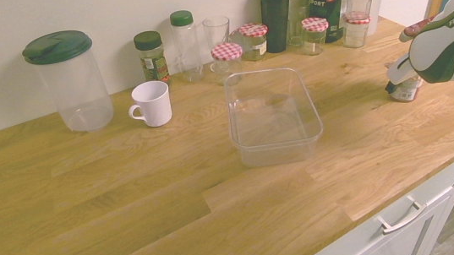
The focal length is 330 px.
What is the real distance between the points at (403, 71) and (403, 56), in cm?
3.1
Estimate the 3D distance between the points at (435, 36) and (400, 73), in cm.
17.8
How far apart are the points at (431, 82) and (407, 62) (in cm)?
12.1
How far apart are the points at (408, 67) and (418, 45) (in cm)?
13.2
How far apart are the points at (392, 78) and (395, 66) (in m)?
0.029
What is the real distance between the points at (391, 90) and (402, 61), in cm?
16.4
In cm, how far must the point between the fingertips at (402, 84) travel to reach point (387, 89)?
4.9
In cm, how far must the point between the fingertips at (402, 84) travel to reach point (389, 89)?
5.1
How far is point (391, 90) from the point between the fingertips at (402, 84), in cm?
5.3
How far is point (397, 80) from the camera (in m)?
0.706
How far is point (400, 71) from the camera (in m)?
0.691
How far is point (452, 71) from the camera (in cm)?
52.4
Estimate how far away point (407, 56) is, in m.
0.675
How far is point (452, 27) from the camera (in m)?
0.492
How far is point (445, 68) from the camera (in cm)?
51.8
